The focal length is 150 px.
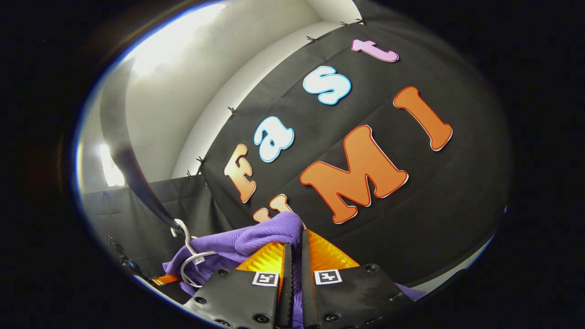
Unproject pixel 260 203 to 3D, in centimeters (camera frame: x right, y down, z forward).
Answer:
(-18.4, 22.2, 76.8)

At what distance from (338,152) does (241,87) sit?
38.33 inches

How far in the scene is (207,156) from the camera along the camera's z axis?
3.164ft

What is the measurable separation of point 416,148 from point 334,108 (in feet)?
1.414

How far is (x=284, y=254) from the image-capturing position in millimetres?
93

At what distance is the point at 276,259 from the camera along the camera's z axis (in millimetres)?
88

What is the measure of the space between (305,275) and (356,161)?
590mm

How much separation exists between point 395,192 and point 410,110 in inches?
16.35

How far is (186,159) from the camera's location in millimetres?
1059

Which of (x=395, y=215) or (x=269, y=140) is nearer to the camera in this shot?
(x=395, y=215)

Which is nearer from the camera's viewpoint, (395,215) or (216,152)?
(395,215)

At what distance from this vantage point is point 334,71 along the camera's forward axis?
1.920ft

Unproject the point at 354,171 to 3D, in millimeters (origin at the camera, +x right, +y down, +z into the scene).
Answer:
(262, 15, 589)

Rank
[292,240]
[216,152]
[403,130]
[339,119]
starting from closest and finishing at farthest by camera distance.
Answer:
[292,240]
[403,130]
[339,119]
[216,152]

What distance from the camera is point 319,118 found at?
0.664 metres

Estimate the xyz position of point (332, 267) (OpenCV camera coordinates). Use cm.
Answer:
(2.6, 7.5, 7.4)

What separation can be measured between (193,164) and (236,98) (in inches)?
28.02

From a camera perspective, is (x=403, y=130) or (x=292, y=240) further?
(x=403, y=130)

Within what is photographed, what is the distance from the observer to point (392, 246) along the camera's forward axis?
0.501 m

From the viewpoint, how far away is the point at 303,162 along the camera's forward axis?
2.246 feet

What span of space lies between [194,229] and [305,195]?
34.17 inches

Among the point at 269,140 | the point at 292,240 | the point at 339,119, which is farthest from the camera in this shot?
the point at 269,140

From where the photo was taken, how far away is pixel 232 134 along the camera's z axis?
0.881 m
